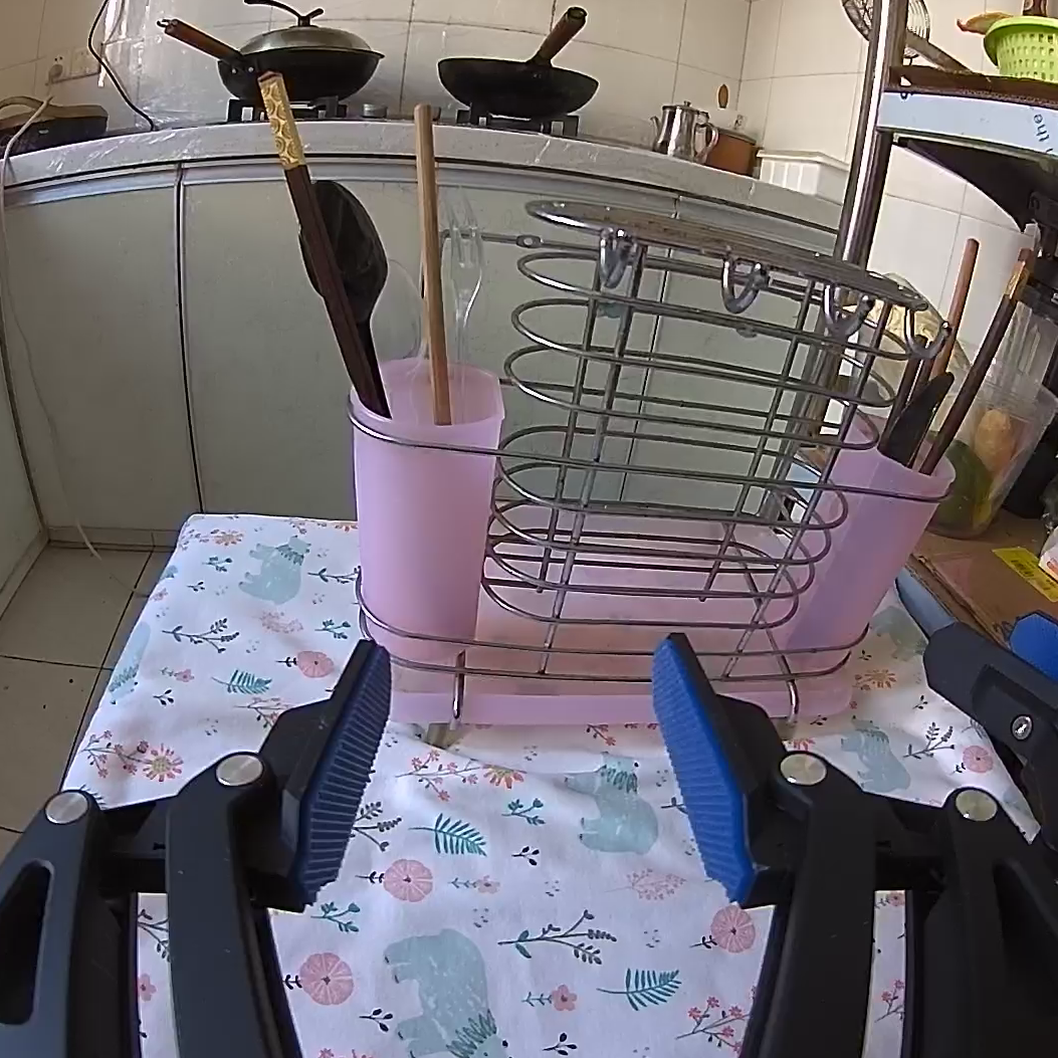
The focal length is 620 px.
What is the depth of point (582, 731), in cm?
29.9
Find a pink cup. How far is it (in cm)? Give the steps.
Position in the image: (421, 497)
Edge pixels: (357, 503), (489, 520)
Size in the image = √((489 - 357)² + (520 - 503)²) = 133 px
Physical size ≈ 5.4 cm
Distance = focal length · physical size / size in the image = 620 · 5.4 / 133 = 25.2 cm
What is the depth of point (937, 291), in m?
0.797
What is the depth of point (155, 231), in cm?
76.8
